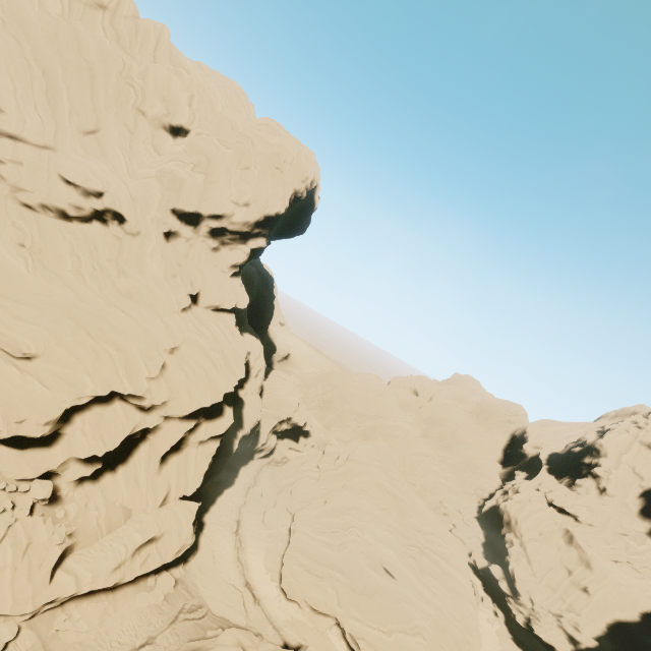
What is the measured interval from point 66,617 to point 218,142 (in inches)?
1558

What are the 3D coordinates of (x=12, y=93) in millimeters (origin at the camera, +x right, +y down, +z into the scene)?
(-23873, -17740, 24844)

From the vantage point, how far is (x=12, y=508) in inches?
761

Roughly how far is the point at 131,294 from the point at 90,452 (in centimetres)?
1288

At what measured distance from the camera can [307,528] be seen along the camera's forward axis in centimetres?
3750

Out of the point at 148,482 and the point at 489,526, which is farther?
the point at 489,526

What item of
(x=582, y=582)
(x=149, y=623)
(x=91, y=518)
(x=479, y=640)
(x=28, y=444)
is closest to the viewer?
(x=28, y=444)

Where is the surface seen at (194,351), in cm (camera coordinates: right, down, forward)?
(-1188, 236, 2958)

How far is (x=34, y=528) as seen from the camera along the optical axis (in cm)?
1980

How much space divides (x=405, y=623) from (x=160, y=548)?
2523 cm

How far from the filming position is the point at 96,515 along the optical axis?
76.3 feet

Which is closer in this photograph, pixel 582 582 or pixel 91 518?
pixel 91 518

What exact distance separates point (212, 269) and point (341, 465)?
1278 inches

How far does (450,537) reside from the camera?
152ft

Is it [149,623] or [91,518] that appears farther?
[149,623]

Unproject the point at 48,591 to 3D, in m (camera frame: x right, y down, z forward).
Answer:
(-16.84, 16.16, 19.78)

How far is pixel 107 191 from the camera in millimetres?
27594

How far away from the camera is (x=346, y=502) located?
4094cm

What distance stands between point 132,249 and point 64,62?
16957 millimetres

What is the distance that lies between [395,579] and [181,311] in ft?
119

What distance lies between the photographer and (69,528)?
2162 cm

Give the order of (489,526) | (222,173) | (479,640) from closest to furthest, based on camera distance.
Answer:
(222,173) < (479,640) < (489,526)

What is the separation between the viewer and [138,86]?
31594 millimetres
